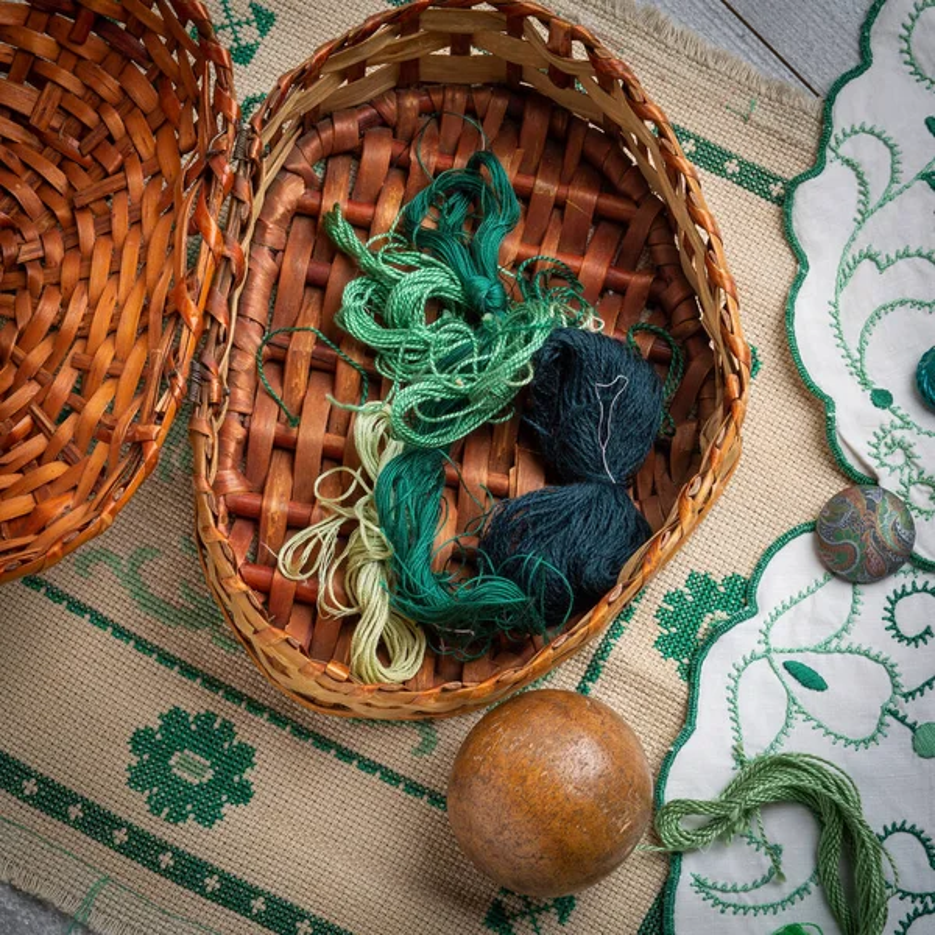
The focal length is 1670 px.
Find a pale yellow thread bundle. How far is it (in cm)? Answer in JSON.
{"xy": [360, 558], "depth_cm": 60.6}
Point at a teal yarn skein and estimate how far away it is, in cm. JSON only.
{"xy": [589, 466], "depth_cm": 59.8}
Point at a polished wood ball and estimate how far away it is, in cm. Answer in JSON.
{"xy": [550, 793], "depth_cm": 55.3}
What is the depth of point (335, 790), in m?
0.627
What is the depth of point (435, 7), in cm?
60.2
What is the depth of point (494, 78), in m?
0.633
